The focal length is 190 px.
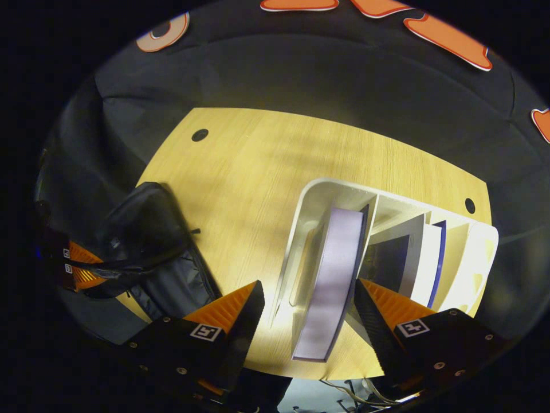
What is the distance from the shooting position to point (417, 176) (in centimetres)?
36.2

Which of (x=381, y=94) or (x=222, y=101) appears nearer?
(x=381, y=94)

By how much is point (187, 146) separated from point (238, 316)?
0.53 m

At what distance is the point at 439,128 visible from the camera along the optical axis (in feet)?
0.77

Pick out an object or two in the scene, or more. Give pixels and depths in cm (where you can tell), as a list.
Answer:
- pale book (330, 275): 12.8 cm
- schoolbag (146, 229): 34.2 cm
- bookshelf (307, 218)

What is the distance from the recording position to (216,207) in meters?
0.40

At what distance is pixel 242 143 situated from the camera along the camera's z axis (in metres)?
0.45

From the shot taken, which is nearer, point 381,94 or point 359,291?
point 359,291

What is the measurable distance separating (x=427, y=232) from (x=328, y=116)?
0.41 metres

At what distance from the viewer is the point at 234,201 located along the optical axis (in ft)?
1.29

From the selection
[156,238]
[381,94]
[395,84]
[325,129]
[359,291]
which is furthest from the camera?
[325,129]

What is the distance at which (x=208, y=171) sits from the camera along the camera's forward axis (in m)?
0.43

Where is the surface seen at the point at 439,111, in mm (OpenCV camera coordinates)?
(297, -215, 193)

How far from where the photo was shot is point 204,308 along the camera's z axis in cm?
9.9

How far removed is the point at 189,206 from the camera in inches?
16.05

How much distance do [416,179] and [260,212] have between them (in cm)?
39.8

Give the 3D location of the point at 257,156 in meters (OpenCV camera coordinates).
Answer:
(-0.045, -0.137, 0.428)

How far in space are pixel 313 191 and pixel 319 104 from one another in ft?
0.99
